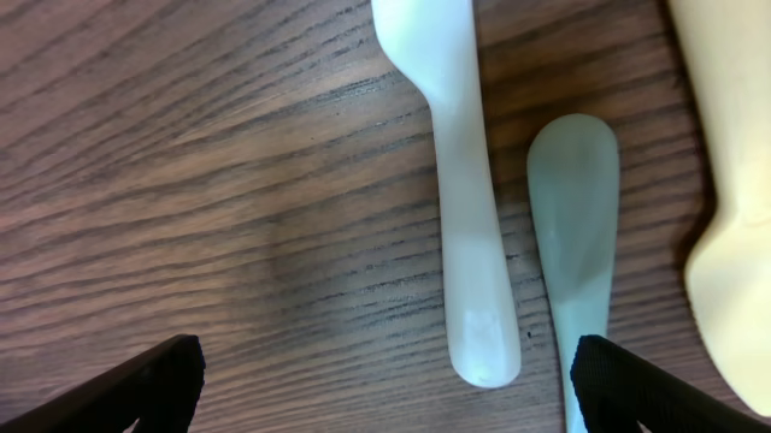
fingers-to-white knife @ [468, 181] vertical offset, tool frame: up: 3.5 centimetres
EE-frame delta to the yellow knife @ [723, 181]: right: 8.6 centimetres, up: 3.8 centimetres, forward: 2.1 centimetres
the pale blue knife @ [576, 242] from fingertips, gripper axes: right: 5.3 centimetres, up: 2.0 centimetres, forward: 2.3 centimetres
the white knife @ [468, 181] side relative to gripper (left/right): right
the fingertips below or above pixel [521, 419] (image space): above
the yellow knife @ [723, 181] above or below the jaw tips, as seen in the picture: above
